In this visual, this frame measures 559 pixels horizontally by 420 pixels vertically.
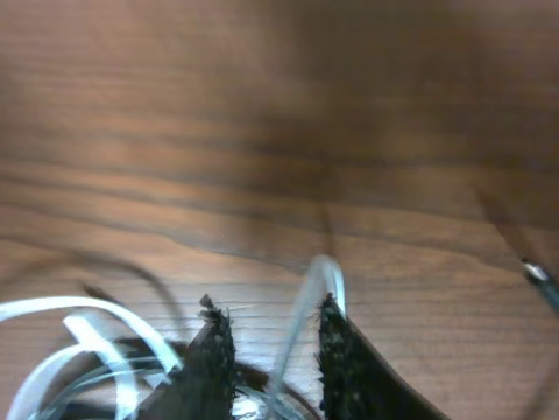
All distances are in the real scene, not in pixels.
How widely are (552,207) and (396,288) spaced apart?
8.0cm

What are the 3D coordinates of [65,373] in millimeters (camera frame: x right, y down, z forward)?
(-94, 72, 163)

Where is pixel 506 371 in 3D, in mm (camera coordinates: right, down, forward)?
(99, 71, 168)

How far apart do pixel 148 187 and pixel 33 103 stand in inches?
2.62

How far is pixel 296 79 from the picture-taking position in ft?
0.566

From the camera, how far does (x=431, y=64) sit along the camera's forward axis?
17.4 centimetres

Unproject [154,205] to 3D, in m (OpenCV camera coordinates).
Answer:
(-0.056, -0.002, 0.168)

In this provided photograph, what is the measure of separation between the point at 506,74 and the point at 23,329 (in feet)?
0.809

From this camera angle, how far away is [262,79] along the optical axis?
17.2cm

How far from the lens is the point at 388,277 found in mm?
169

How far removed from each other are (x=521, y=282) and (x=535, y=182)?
4.5cm

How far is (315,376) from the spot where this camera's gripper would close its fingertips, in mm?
83

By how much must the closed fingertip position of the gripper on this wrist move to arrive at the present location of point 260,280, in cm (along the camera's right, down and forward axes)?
(-0.5, -0.3, 7.2)

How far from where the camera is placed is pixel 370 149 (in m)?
0.172

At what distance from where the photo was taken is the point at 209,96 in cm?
17.1

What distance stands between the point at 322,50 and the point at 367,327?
0.126 m

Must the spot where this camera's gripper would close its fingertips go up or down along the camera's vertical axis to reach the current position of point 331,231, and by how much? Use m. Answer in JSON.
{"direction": "up", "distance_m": 0.025}

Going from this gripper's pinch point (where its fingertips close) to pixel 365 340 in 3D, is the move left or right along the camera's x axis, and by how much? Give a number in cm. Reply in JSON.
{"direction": "right", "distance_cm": 4.0}

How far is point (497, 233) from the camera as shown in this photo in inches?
6.74

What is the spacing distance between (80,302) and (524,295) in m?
0.197

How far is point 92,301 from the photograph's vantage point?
0.540 feet

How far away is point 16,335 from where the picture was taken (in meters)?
0.163
